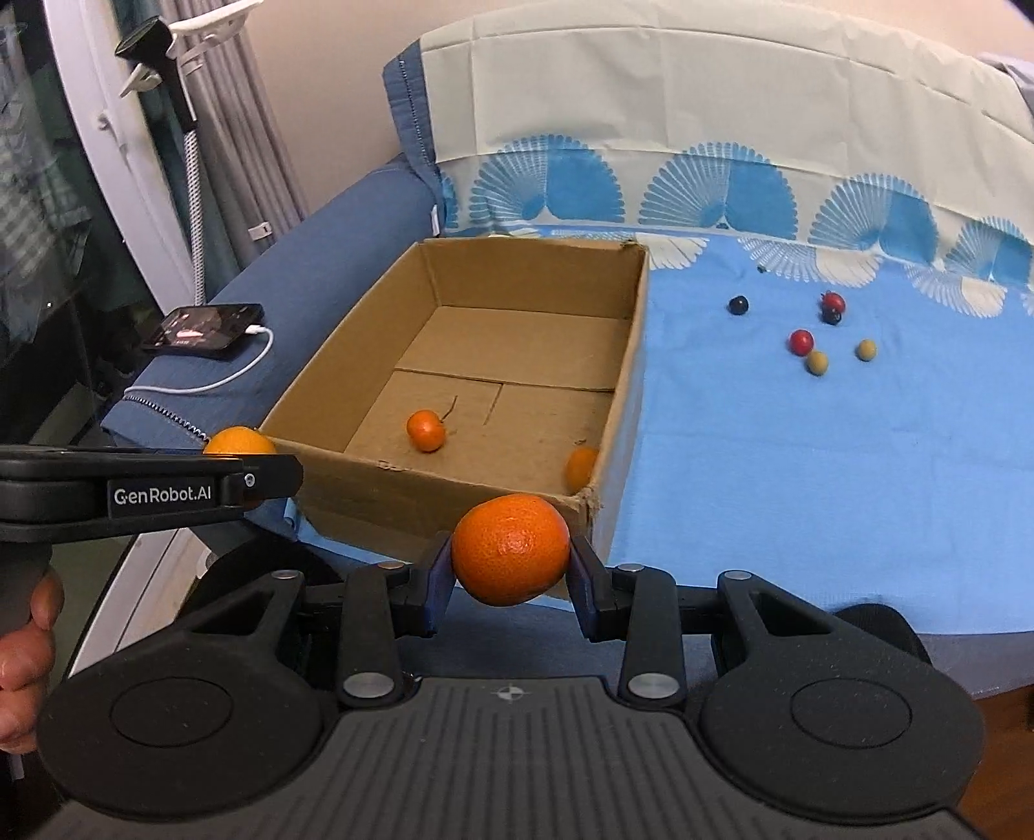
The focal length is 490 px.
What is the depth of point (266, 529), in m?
0.414
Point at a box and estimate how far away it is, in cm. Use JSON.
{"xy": [452, 497], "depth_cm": 31.9}
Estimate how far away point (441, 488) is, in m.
0.314
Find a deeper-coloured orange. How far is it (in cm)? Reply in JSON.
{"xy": [510, 550], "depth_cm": 12.3}
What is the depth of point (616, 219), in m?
0.749
